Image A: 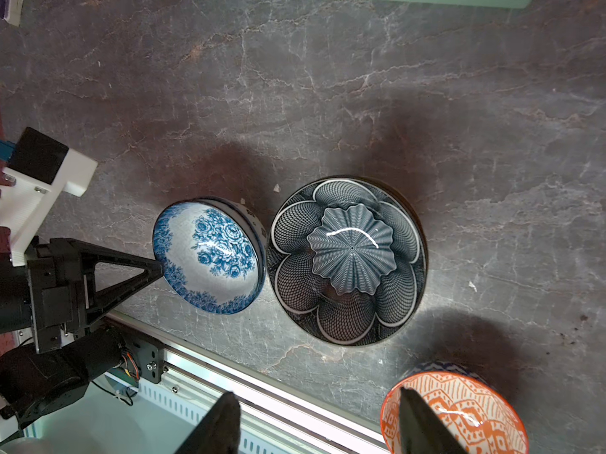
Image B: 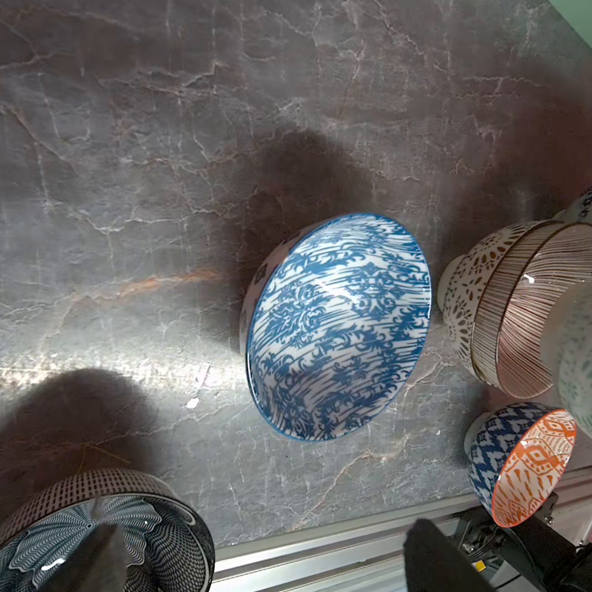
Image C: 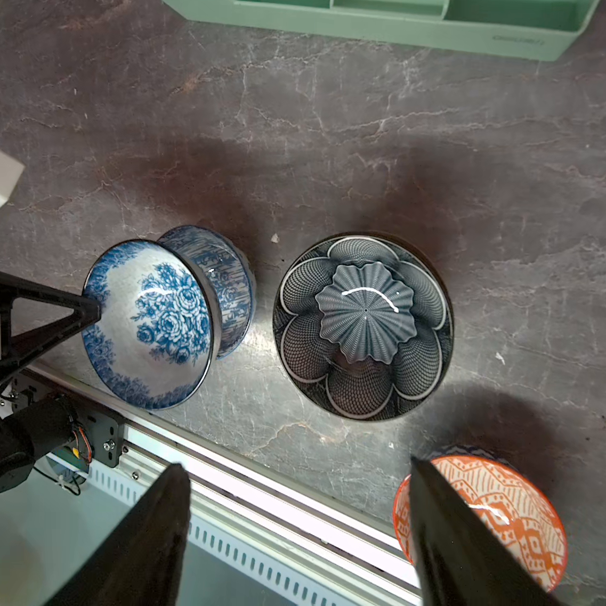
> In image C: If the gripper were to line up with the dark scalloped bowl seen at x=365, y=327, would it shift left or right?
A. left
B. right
B. right
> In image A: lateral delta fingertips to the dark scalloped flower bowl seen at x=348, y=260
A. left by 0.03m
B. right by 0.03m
B. right by 0.03m
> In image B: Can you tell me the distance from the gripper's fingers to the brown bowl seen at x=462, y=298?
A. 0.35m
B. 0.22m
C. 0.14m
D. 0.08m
B. 0.22m
